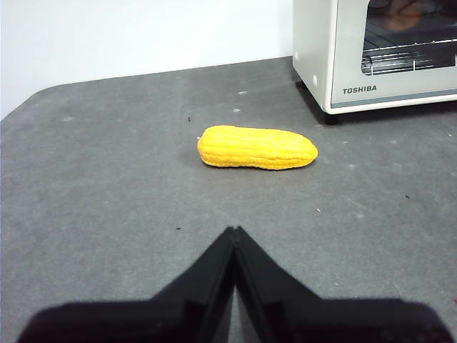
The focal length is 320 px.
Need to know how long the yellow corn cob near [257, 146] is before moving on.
14 cm

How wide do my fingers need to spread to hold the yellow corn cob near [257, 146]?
4 cm

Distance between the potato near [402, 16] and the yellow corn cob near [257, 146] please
21 cm

